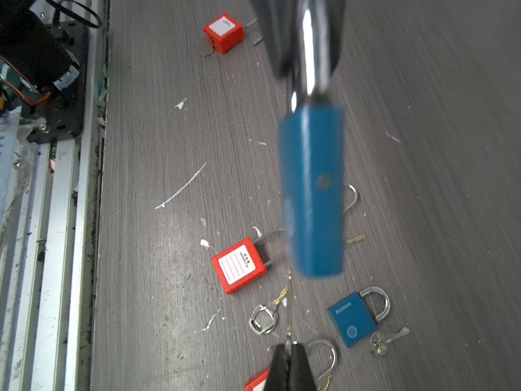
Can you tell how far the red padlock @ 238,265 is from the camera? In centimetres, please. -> 24.5 cm
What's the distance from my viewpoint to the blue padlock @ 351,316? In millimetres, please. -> 237 mm
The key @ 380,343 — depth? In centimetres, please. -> 24.1 cm
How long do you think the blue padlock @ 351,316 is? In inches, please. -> 2.5 in
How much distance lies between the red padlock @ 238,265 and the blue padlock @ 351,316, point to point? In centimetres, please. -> 12.1 cm
